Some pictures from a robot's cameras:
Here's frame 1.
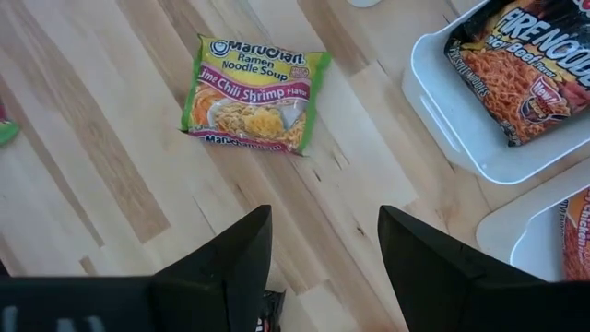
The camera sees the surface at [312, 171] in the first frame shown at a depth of thirty-three centimetres.
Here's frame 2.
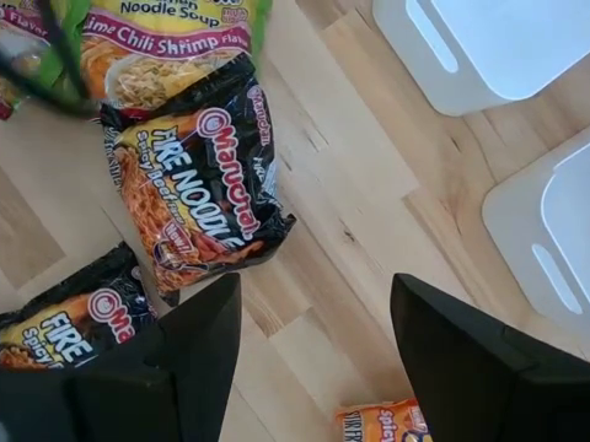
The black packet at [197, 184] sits twenty-seven centimetres from the camera.
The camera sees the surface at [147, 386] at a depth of five centimetres.
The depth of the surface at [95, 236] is thirty centimetres.
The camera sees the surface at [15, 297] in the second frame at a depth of twenty-nine centimetres.
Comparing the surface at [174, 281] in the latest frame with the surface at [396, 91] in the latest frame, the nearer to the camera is the surface at [174, 281] in the latest frame.
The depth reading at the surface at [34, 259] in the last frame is thirty centimetres.
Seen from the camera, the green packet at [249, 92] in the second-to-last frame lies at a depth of thirty centimetres.
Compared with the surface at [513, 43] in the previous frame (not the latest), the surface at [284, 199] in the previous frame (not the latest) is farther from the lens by nine centimetres.
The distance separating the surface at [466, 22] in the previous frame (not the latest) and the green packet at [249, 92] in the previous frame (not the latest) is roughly twenty-one centimetres.
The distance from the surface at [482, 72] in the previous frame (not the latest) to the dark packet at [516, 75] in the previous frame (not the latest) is three centimetres.
